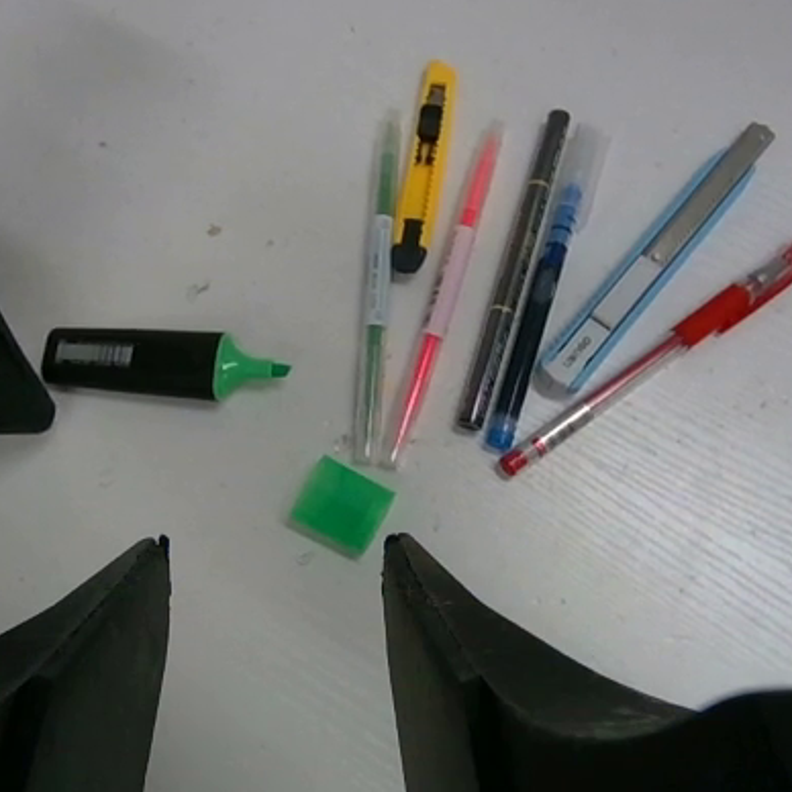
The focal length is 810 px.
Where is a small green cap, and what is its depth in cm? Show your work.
Pixel: (343, 505)
Endpoints: (302, 487), (378, 526)
Apparent size = sqrt((378 - 302)**2 + (526 - 487)**2) = 85 px
True size ~ 3.2 cm
Depth = focal length * true size / apparent size = 810 * 3.2 / 85 = 30.5 cm
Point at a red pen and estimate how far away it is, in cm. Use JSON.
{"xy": [770, 280], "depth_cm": 30.2}
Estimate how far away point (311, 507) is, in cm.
29.6
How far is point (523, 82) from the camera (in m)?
0.343
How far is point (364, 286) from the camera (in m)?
0.326
